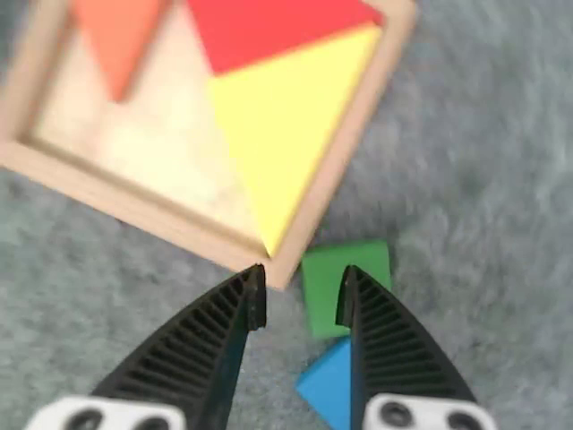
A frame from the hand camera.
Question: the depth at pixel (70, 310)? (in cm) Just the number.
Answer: 16.4

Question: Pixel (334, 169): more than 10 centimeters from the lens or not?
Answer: yes

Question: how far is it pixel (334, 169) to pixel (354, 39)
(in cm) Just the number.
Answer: 4.9

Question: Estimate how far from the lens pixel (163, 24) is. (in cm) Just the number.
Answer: 14.6

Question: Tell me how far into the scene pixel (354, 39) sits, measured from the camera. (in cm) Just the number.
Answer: 15.2

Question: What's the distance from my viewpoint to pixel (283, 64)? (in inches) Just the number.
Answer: 5.9

